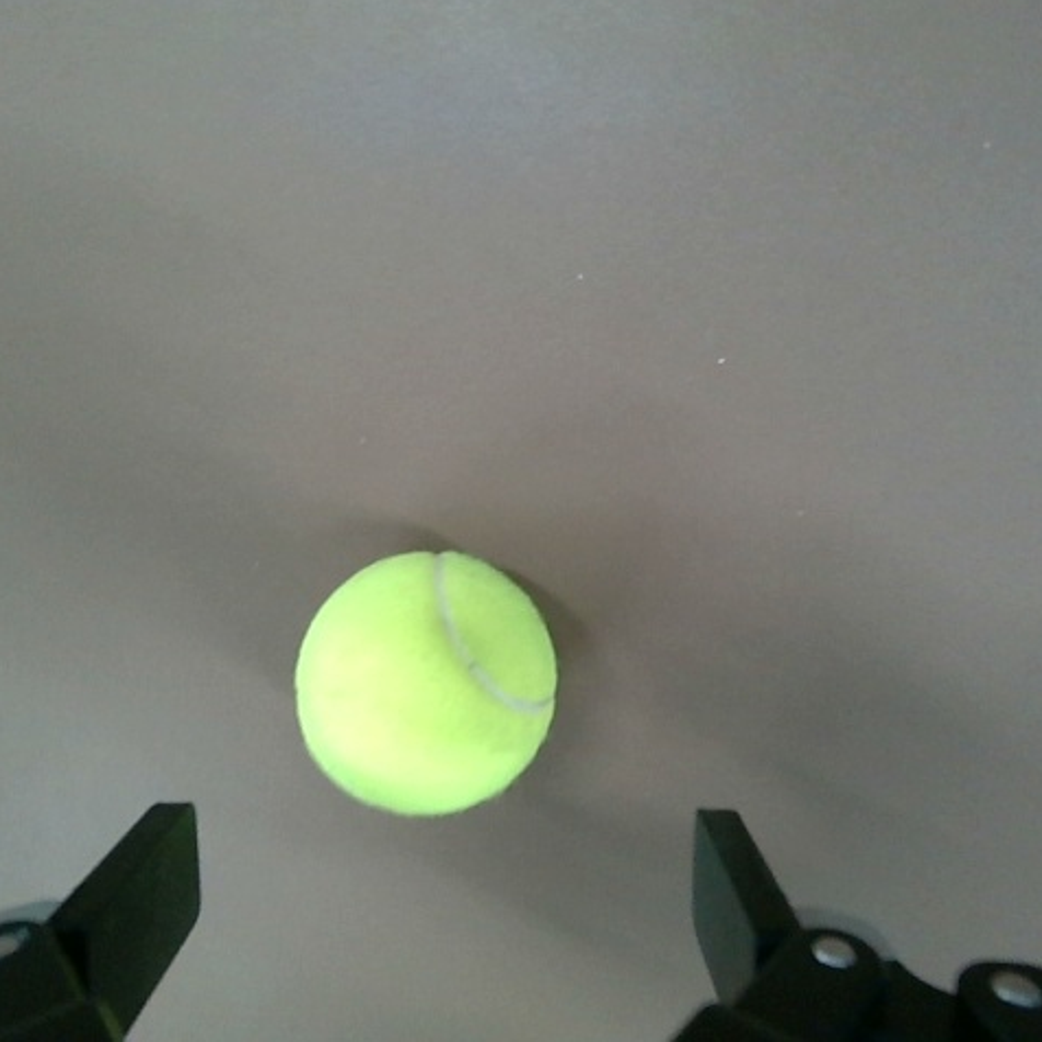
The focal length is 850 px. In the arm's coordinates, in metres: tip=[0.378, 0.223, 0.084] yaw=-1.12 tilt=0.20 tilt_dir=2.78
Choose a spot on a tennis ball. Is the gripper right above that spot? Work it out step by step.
Tennis ball: pixel (427, 664)
Going straight down, the gripper lands at: (474, 763)
Error right in the image ≈ -0.010 m
Error up in the image ≈ 0.023 m
Image right, in the arm's axes = (cos(yaw), sin(yaw)) = (cos(-1.12), sin(-1.12)) = (0.436, -0.900)
Image up, in the arm's axes = (-sin(yaw), cos(yaw)) = (0.900, 0.436)
Move = error right × image right + error up × image up = -0.010 × (0.436, -0.900) + 0.023 × (0.900, 0.436) = (0.016, 0.019) m
Target = tip + move = (0.378, 0.223) + (0.016, 0.019) = (0.394, 0.242) m
Distance to move = √(0.016² + 0.019²) = 0.025 m
Lined up (within 0.02 m)? 0.025 ≥ 0.02, so no
